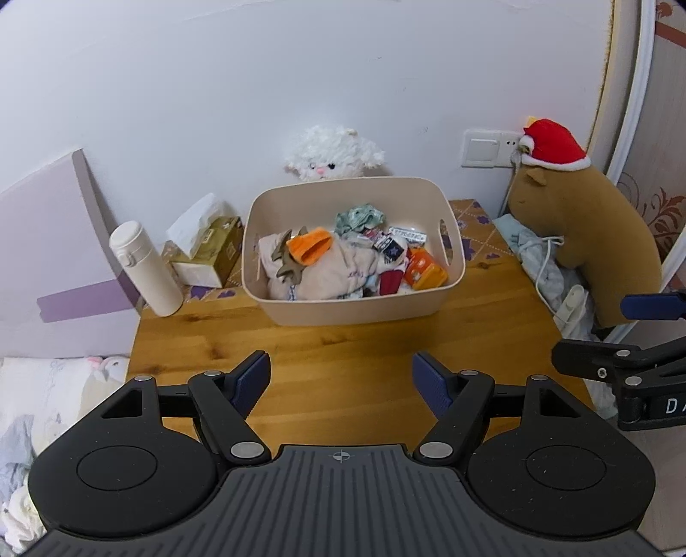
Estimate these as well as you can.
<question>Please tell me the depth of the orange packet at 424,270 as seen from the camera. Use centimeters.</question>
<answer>It's 45.8 centimeters away.</answer>
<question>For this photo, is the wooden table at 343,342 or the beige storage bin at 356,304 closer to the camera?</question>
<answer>I'd say the beige storage bin.</answer>
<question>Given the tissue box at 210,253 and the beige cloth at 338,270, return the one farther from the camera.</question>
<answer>That would be the tissue box.</answer>
